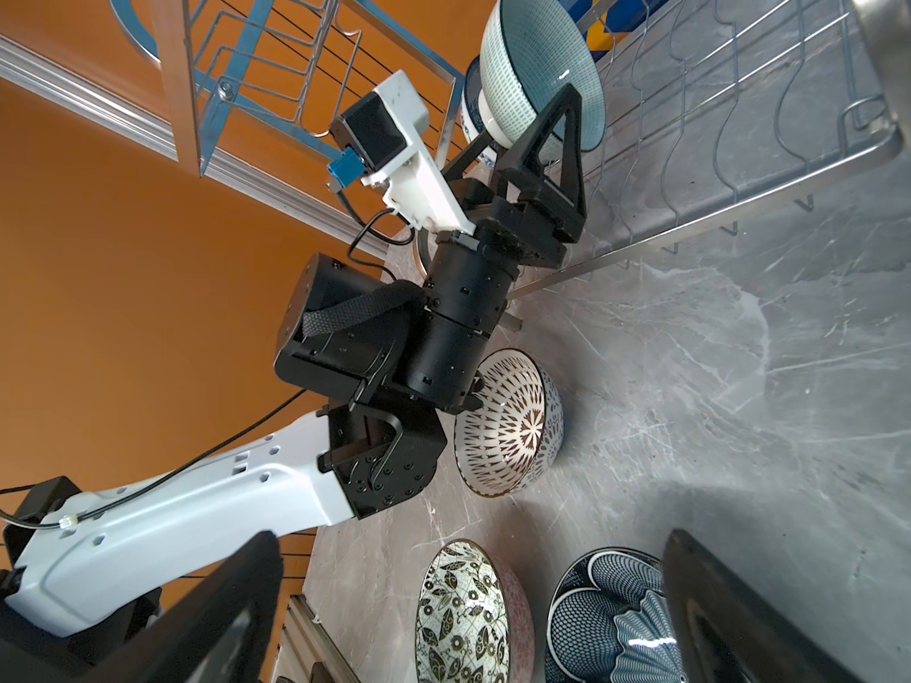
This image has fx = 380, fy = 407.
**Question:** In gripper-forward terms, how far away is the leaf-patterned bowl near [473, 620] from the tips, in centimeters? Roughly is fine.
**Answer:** ~13cm

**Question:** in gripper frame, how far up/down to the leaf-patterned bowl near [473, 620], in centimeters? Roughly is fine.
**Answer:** down 27cm

